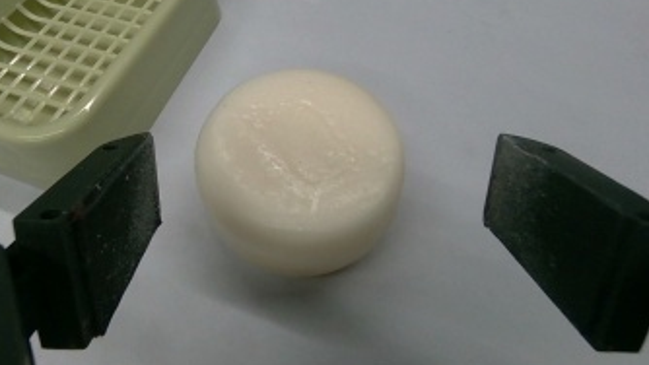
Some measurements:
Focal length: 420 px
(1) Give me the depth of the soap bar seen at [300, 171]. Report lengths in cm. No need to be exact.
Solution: 12 cm
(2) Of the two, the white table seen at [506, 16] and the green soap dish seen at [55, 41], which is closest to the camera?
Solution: the green soap dish
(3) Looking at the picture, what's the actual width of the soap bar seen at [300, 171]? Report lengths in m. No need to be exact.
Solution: 0.06 m
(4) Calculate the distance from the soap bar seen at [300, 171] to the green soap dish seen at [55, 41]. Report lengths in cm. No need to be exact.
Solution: 13 cm
